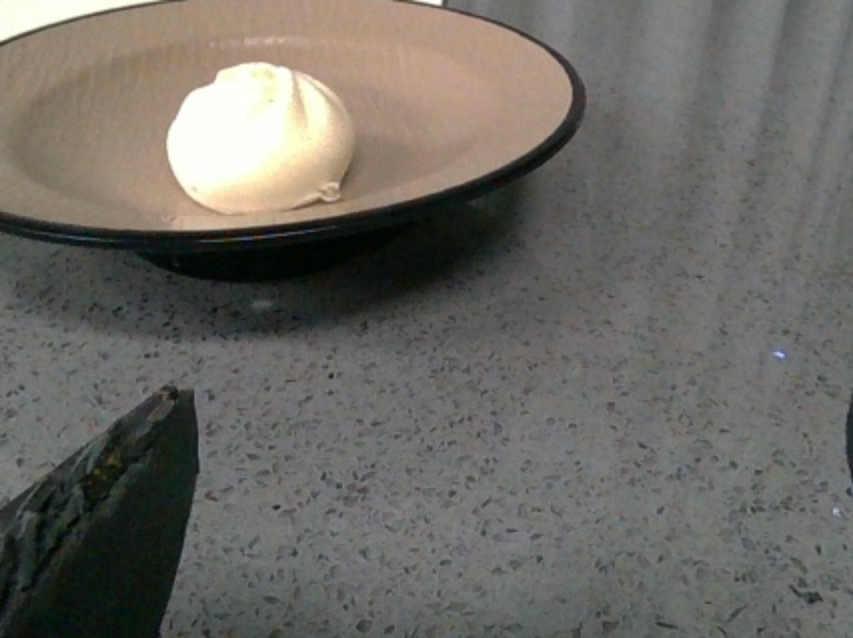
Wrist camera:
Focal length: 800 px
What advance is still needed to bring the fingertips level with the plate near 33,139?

approx. 6.5 inches

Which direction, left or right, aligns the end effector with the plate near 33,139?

left

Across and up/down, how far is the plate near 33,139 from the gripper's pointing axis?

5.6 inches to the left; 1.3 inches down

